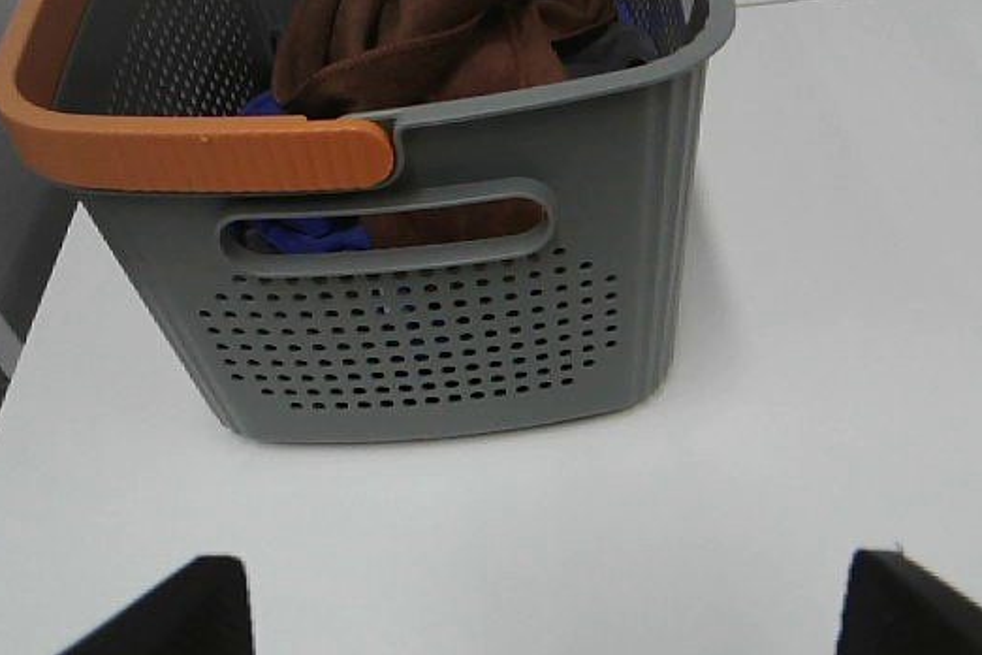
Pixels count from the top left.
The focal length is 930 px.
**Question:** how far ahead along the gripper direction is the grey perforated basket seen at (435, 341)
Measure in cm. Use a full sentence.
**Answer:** The approach-axis offset between the TCP and the grey perforated basket seen at (435, 341) is 26.9 centimeters.

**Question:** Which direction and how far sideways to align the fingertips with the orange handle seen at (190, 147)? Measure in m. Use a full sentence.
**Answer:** The left-right offset of the orange handle seen at (190, 147) with respect to the end effector is 0.111 meters left.

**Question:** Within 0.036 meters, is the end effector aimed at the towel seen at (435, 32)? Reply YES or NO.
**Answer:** NO.

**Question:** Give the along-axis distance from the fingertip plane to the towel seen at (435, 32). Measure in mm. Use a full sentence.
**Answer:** The remaining forward travel before the fingers are even with the towel seen at (435, 32) is 343 millimeters.

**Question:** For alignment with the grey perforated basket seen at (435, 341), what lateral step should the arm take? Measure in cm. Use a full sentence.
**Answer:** Seen from the wrist camera, the grey perforated basket seen at (435, 341) is offset from the fingertips by 4.2 centimeters left.

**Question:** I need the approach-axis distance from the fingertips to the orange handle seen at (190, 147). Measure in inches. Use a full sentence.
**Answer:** Projected onto the approach axis, the distance from the fingertips to the orange handle seen at (190, 147) comes to 8.2 inches.

